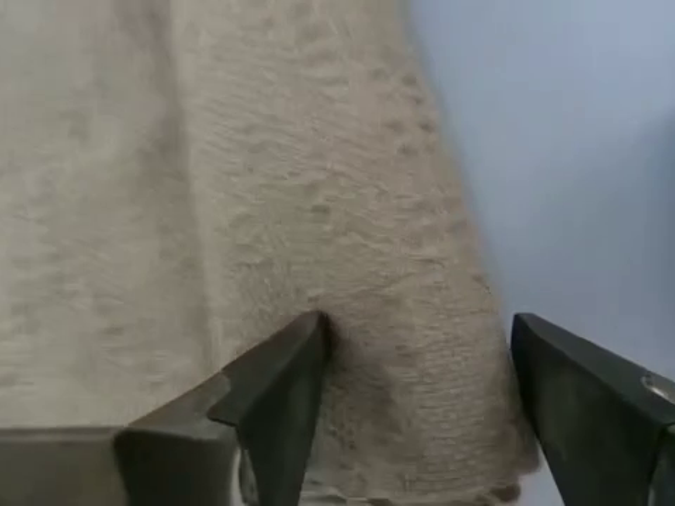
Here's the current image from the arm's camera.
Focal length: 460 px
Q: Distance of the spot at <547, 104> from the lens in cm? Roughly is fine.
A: 13 cm.
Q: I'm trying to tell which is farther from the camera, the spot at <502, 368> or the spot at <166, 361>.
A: The spot at <166, 361>.
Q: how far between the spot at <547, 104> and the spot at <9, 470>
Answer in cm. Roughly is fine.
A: 14 cm.
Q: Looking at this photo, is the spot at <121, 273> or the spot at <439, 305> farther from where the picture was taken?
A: The spot at <121, 273>.
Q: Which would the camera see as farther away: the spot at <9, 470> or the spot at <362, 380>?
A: The spot at <362, 380>.
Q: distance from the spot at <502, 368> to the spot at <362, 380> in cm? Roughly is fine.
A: 3 cm.
